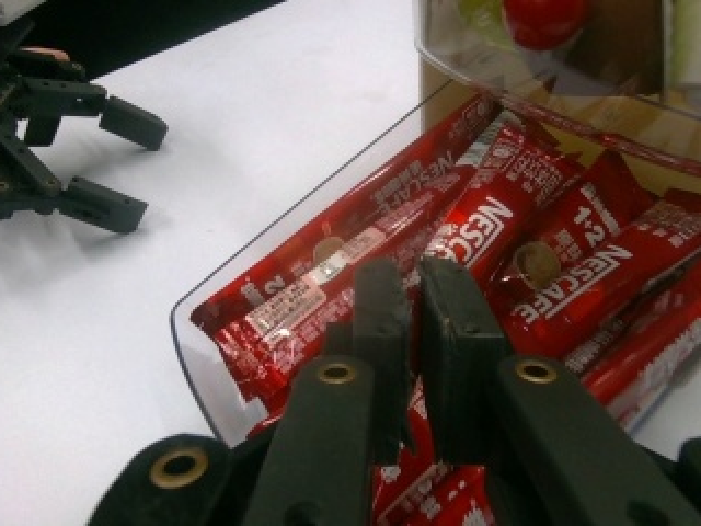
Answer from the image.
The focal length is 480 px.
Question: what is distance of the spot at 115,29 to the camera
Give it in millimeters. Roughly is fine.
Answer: It's 512 mm away.

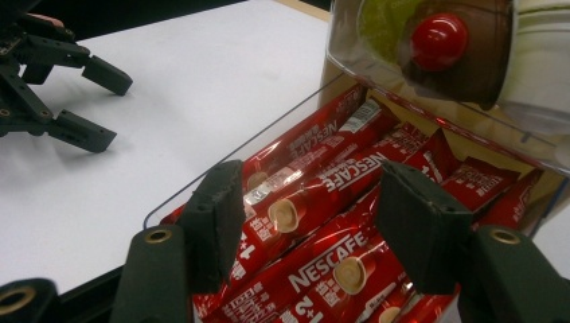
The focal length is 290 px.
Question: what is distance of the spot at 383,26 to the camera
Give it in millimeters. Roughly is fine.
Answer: It's 134 mm away.

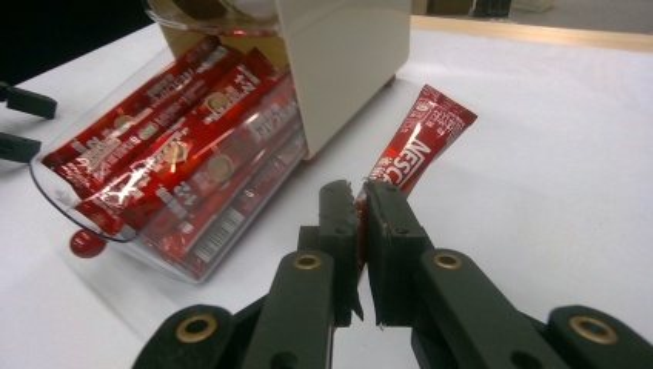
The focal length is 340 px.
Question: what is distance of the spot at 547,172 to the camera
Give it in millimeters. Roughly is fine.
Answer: It's 221 mm away.

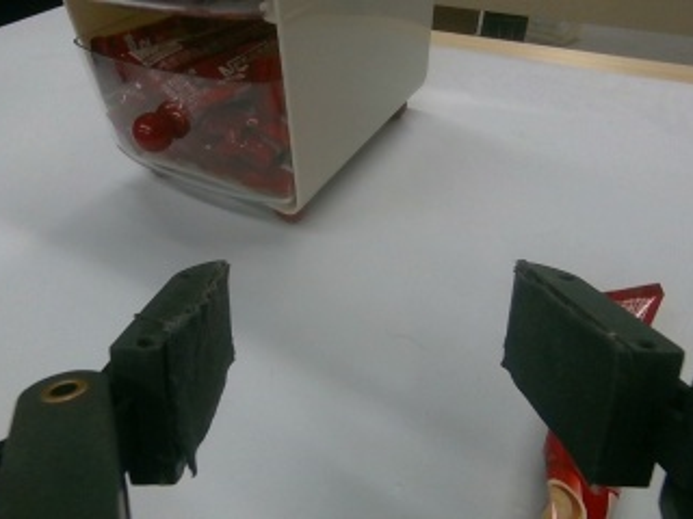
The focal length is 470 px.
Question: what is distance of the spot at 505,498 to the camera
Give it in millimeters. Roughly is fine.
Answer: It's 148 mm away.

